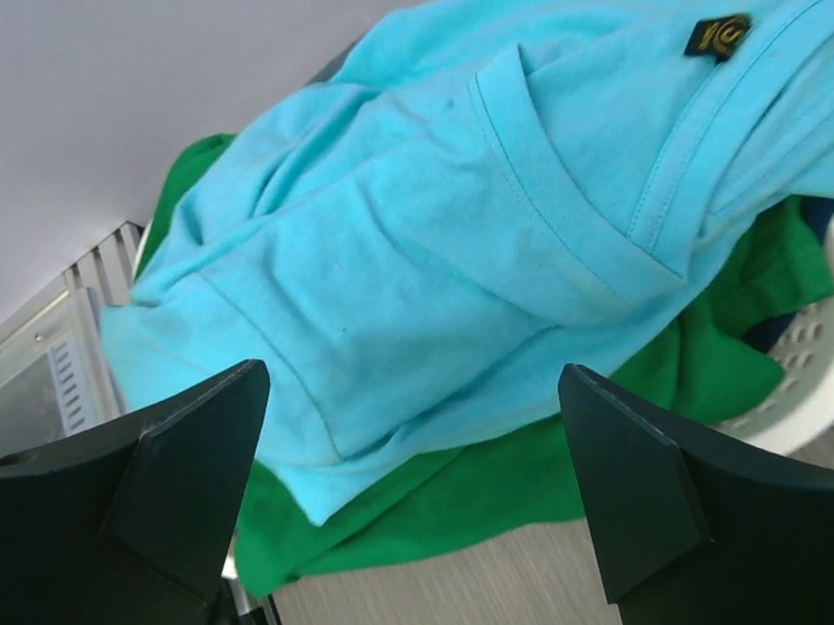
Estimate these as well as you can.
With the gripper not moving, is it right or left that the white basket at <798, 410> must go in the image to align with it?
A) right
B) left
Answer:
B)
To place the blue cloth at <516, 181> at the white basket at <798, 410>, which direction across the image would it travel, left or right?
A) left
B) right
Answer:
B)
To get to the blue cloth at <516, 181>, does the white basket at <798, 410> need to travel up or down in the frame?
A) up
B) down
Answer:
A)
